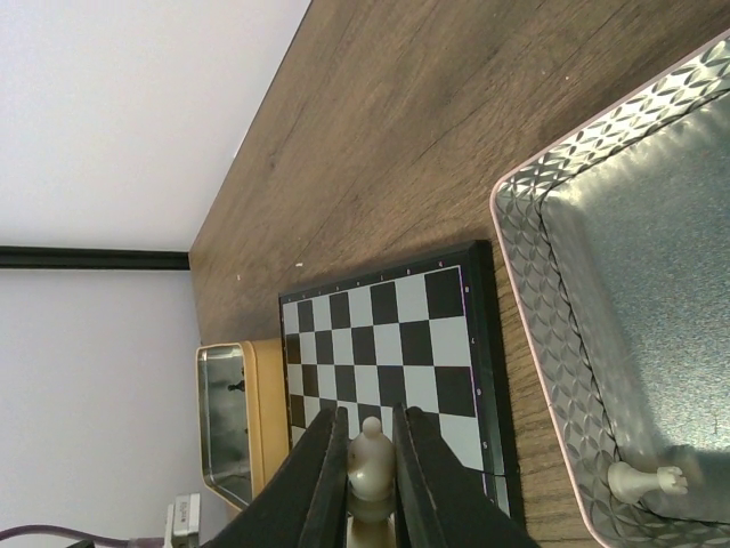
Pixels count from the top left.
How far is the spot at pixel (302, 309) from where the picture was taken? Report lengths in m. Roughly 0.453 metres.
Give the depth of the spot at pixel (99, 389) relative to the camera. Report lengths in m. I'd estimate 0.729 metres.
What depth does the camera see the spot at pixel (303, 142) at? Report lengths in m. About 0.487 metres from the camera.
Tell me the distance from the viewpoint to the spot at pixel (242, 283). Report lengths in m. About 0.628 metres.
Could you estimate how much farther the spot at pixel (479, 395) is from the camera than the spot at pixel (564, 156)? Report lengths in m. The spot at pixel (479, 395) sits 0.060 metres further back.
